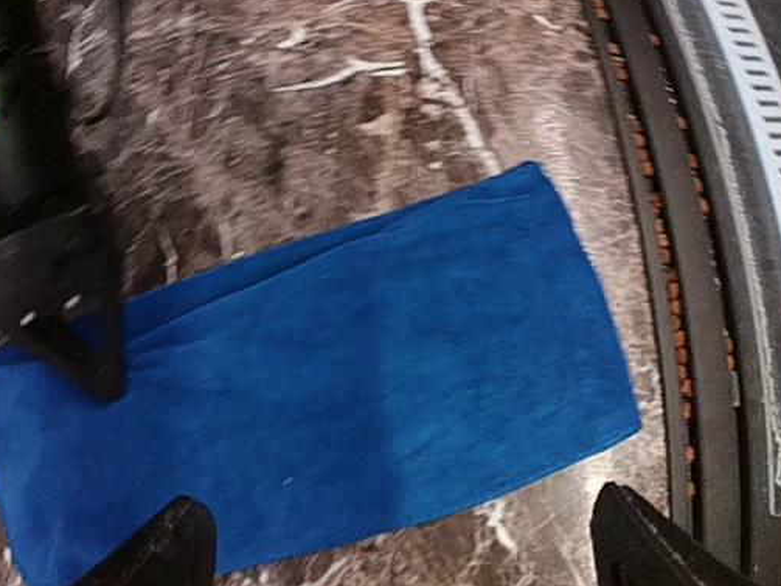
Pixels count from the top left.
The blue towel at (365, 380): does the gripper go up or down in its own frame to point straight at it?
down
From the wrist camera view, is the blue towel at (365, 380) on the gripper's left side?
yes
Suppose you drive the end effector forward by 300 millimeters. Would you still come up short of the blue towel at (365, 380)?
no
